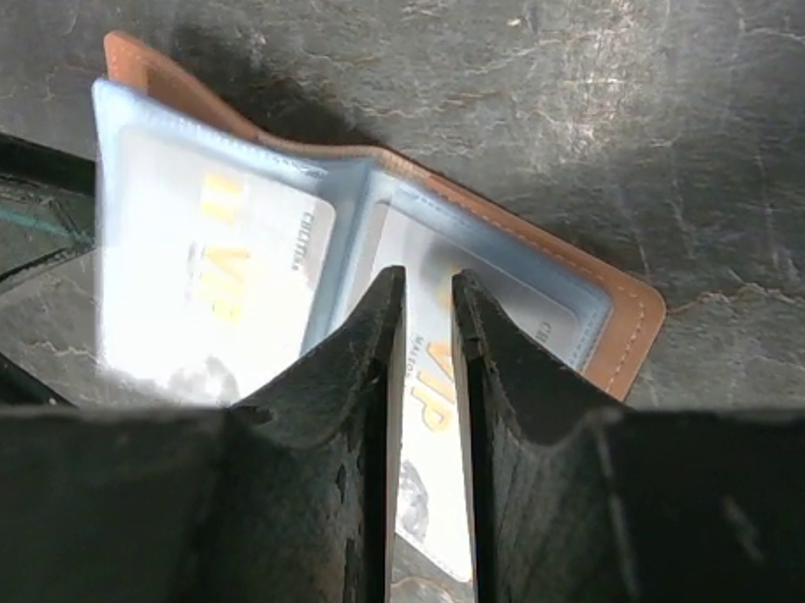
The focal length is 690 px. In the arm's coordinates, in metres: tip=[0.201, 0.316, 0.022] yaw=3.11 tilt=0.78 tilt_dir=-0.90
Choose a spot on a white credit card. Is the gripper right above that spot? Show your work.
White credit card: at (217, 247)
Where the gripper would land: (452, 270)
Offset right in the image ≈ -0.057 m
Offset up in the image ≈ 0.001 m
Image right, in the arm's axes = (cos(yaw), sin(yaw)) = (cos(3.11), sin(3.11)) = (-1.000, 0.032)
Image up, in the arm's axes = (-sin(yaw), cos(yaw)) = (-0.032, -1.000)
Move = offset right * image right + offset up * image up = -0.057 * (-1.000, 0.032) + 0.001 * (-0.032, -1.000) = (0.057, -0.003) m
New position = tip + move = (0.201, 0.316) + (0.057, -0.003) = (0.258, 0.313) m
Length of the move = sqrt(0.057^2 + (-0.003)^2) = 0.057 m
Lined up (within 0.02 m)? 0.057 >= 0.02, so no
